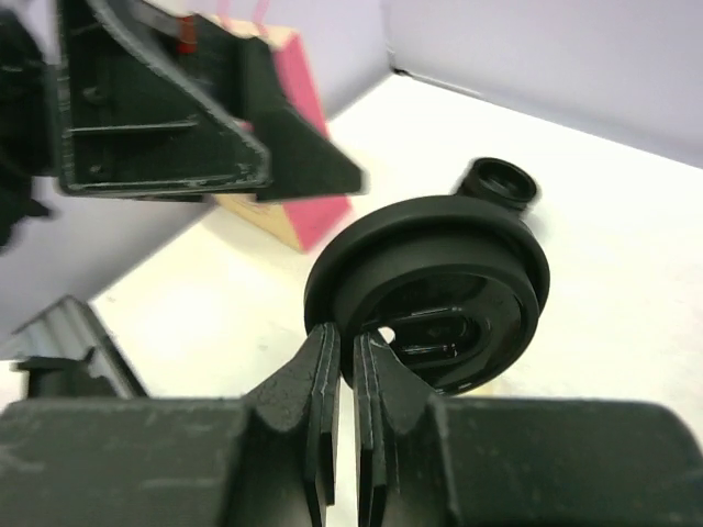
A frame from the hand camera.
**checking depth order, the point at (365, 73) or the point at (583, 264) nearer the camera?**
point at (583, 264)

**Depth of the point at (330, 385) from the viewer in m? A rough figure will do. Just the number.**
0.09

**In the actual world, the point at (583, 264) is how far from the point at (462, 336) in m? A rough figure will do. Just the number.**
0.44

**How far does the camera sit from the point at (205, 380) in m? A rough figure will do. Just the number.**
0.52

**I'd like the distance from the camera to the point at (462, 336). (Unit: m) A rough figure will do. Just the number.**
0.14

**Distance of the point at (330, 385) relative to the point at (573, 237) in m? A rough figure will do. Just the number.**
0.54

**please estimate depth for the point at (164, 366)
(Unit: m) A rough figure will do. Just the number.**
0.55

